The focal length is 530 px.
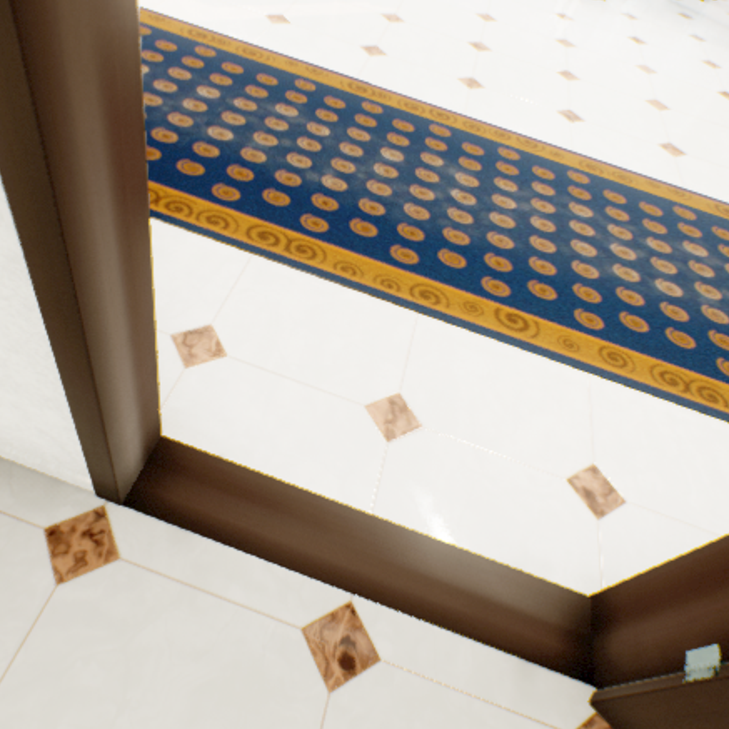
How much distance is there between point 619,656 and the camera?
5.07 feet

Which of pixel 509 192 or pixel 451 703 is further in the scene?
pixel 509 192

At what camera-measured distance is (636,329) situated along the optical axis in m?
2.59

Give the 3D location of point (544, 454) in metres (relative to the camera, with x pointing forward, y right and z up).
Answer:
(2.04, 0.64, -0.32)

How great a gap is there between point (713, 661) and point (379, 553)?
0.80 metres

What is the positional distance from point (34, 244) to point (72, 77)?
259mm

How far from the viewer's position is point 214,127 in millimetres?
2713

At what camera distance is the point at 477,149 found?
3.26 m

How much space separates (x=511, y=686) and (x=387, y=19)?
4.57m

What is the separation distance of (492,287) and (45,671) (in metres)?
2.13

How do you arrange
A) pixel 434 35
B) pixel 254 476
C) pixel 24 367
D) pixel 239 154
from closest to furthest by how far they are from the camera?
1. pixel 24 367
2. pixel 254 476
3. pixel 239 154
4. pixel 434 35

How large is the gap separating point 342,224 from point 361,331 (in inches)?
25.5

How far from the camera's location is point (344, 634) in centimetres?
149

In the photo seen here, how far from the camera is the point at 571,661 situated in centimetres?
163

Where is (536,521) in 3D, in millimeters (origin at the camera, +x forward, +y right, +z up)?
(1865, 555, -509)

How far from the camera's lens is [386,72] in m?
3.62

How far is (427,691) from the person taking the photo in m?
1.48

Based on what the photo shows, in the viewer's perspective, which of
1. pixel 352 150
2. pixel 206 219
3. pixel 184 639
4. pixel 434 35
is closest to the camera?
pixel 184 639

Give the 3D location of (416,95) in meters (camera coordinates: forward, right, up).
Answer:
(3.52, 0.34, 1.81)

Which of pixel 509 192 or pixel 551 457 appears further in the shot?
pixel 509 192

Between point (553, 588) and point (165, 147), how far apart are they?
8.10 feet

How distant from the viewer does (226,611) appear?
1.44 meters

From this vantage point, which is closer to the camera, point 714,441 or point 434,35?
point 714,441
